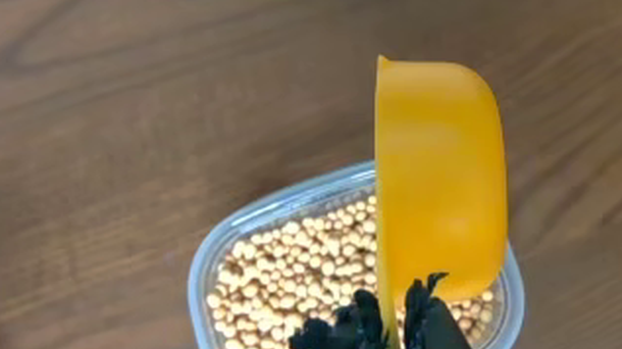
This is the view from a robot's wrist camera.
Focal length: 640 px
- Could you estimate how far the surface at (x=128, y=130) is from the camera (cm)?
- around 43.3 centimetres
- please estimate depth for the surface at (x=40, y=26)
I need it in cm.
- around 45.8 centimetres
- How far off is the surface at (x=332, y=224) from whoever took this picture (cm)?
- around 35.4 centimetres
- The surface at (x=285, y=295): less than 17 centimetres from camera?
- nope
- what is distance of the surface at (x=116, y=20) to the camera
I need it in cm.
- around 45.3 centimetres
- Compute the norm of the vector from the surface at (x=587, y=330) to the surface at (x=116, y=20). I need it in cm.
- around 36.9 centimetres
